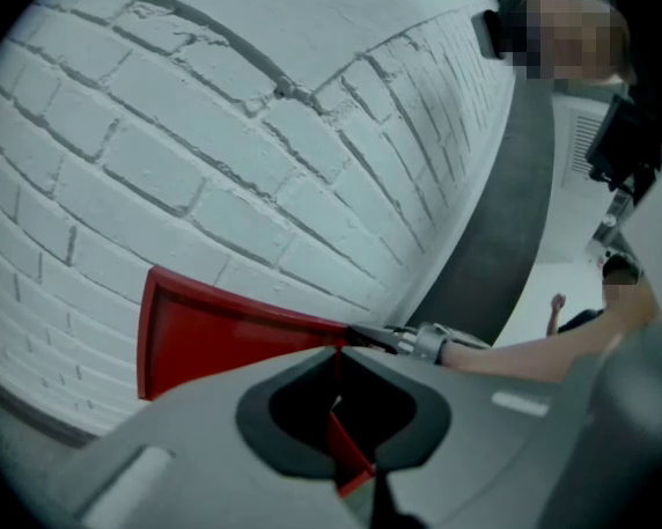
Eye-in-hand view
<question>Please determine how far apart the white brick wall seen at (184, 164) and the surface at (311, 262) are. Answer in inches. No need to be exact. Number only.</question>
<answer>8</answer>
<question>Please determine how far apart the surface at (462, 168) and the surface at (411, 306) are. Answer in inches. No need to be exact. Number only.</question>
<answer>15</answer>
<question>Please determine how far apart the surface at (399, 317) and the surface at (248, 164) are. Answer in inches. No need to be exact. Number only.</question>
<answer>17</answer>
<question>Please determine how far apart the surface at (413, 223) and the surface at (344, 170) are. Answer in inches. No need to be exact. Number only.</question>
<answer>8</answer>
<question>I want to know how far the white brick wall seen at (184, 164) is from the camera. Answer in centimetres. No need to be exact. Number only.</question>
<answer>13</answer>
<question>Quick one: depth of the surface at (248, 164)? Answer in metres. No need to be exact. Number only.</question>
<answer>0.16</answer>
